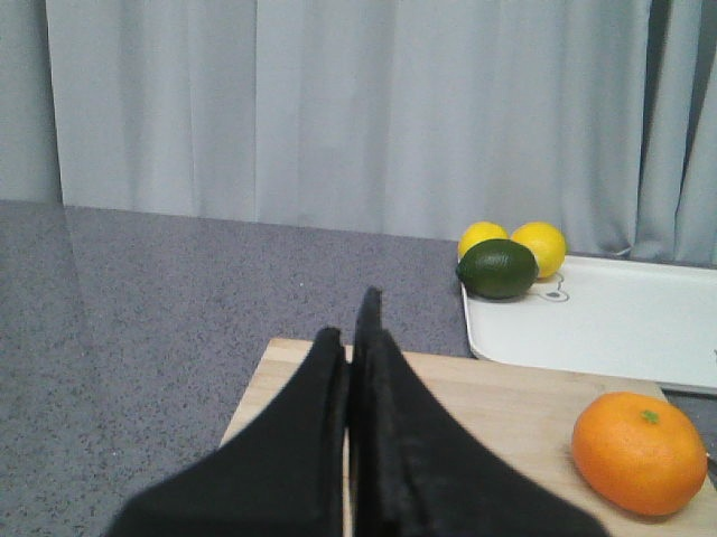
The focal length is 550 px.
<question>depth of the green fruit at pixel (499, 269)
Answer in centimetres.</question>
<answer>~58.7 cm.</answer>
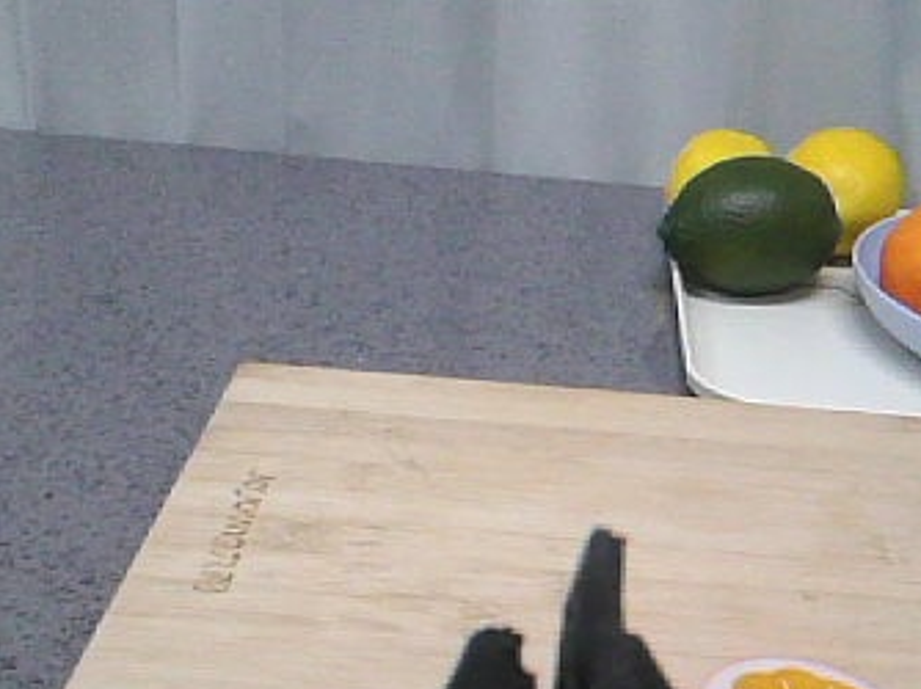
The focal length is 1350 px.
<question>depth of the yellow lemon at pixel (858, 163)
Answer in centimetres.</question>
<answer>~70.7 cm.</answer>
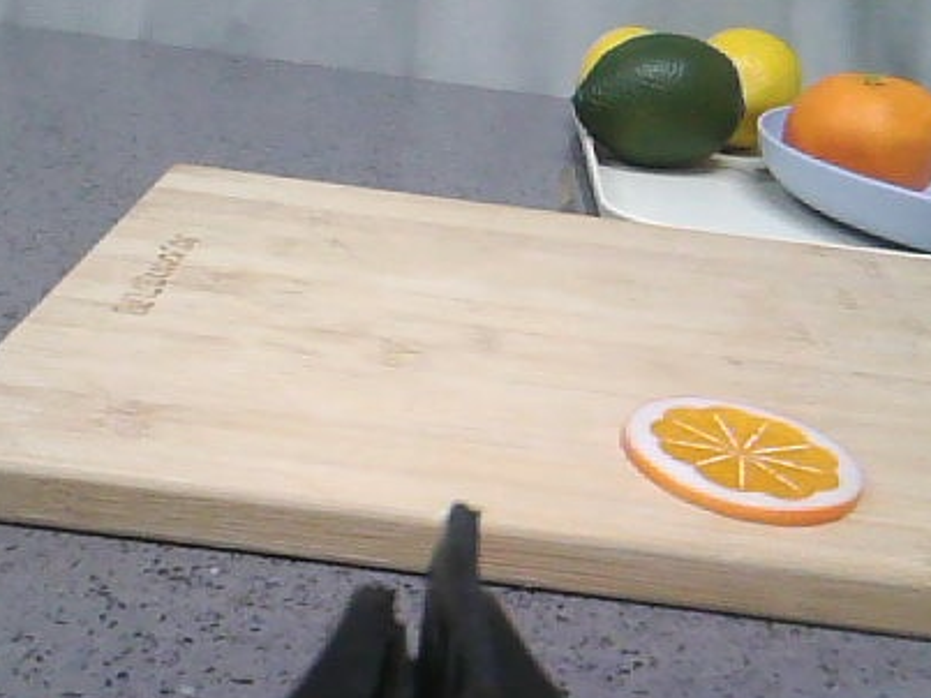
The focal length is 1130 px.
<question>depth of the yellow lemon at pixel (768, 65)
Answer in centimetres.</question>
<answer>~63.3 cm.</answer>
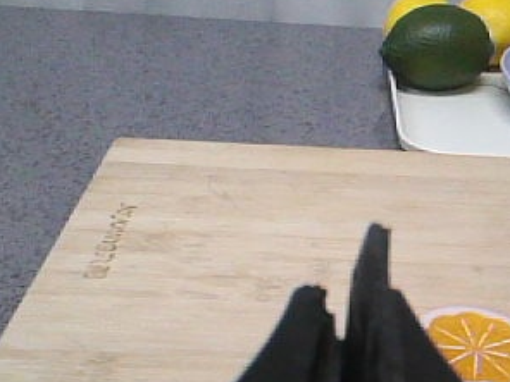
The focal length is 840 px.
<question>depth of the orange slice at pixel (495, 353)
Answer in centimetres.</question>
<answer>~34.9 cm.</answer>
